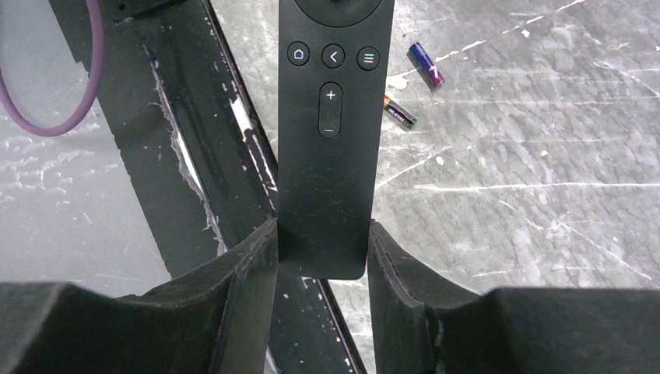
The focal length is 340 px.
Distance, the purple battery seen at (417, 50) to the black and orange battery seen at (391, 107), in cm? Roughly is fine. 6
